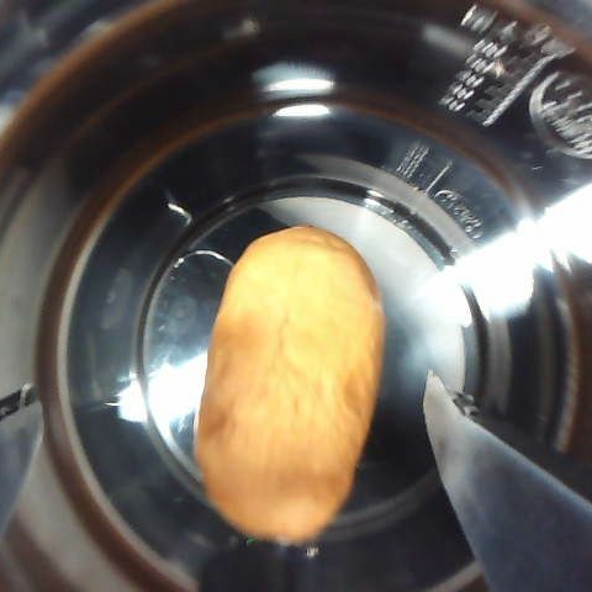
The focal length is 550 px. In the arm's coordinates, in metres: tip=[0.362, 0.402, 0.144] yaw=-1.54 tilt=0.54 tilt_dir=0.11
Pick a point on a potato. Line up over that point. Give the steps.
Potato: pixel (292, 382)
Where the gripper would land: (239, 400)
Gap right in the picture ~ 0.015 m
Gap up in the picture ~ 0.005 m
Picture right, in the arm's axes = (cos(yaw), sin(yaw)) = (cos(-1.54), sin(-1.54)) = (0.031, -1.000)
Picture up, in the arm's axes = (-sin(yaw), cos(yaw)) = (1.000, 0.031)
Move = gap right * picture right + gap up * picture up = 0.015 * (0.031, -1.000) + 0.005 * (1.000, 0.031) = (0.005, -0.015) m
New position = tip + move = (0.362, 0.402) + (0.005, -0.015) = (0.367, 0.387) m
Length of the move = sqrt(0.005**2 + (-0.015)**2) = 0.016 m
Lined up to begin with (within 0.02 m)? 0.016 < 0.02, so yes
